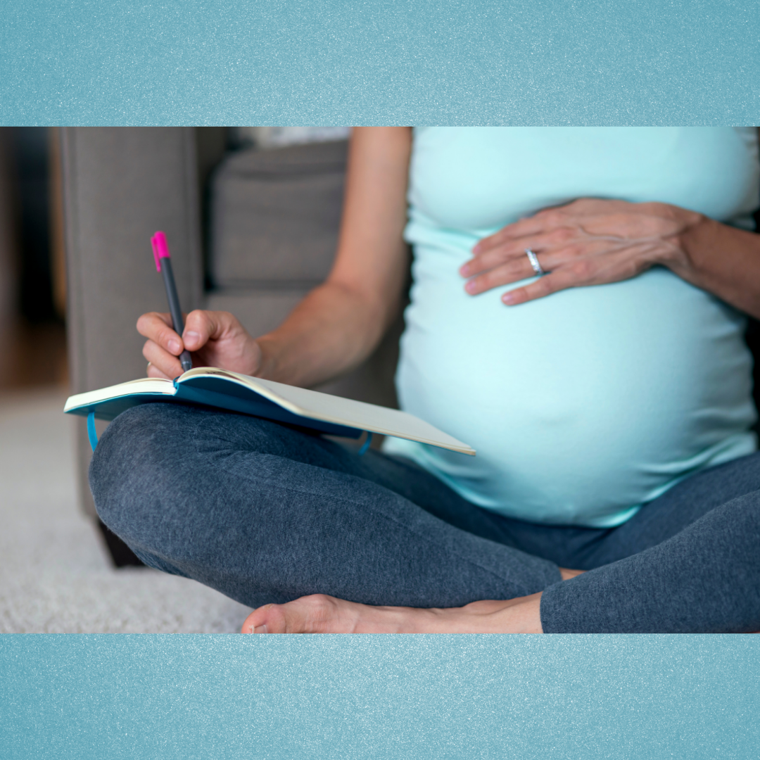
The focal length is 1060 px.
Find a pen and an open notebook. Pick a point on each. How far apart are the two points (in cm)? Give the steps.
Pen: pixel (170, 291), depth ≈ 93.5 cm
Open notebook: pixel (264, 407), depth ≈ 90.8 cm
Difference across the image ≈ 13.3 cm
Depth difference = 93.5 − 90.8 = 2.7 cm
Total distance = √(difference across the image² + depth difference²) = √(13.3² + 2.7²) = 13.6 cm
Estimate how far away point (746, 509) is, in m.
0.796
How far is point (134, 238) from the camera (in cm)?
133.5
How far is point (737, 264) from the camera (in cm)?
101.8
